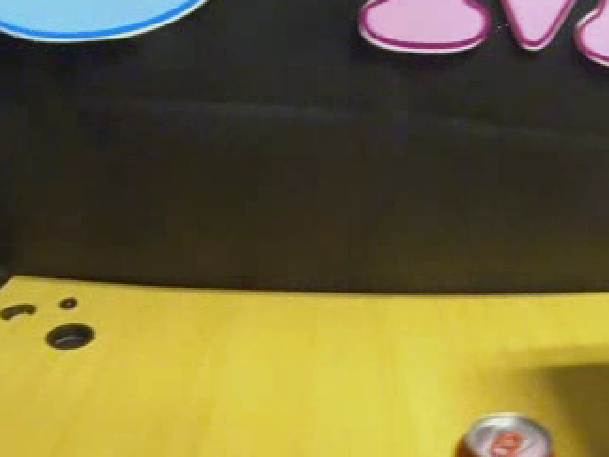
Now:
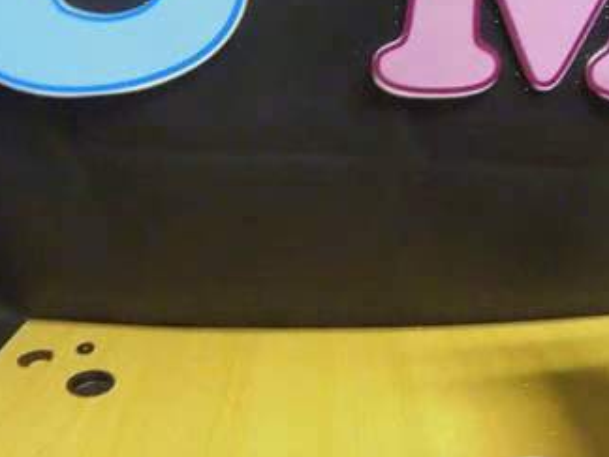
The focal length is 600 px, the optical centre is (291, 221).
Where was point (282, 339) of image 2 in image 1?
[265, 301]
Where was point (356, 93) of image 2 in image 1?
[344, 46]
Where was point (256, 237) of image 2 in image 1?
[241, 194]
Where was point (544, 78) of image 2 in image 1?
[533, 37]
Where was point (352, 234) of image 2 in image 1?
[337, 192]
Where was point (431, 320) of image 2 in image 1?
[416, 286]
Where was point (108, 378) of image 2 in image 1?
[87, 333]
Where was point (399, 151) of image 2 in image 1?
[387, 107]
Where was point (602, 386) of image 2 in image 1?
[587, 359]
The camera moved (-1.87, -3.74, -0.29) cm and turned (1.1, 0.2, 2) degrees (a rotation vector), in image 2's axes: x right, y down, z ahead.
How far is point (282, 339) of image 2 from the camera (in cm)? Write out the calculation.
Match in image 1: (265, 301)
Lens distortion: too large to triangulate
Depth ≈ 68.8 cm
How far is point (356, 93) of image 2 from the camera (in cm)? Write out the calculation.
Match in image 1: (344, 46)
Lens distortion: too large to triangulate
Depth ≈ 52.5 cm
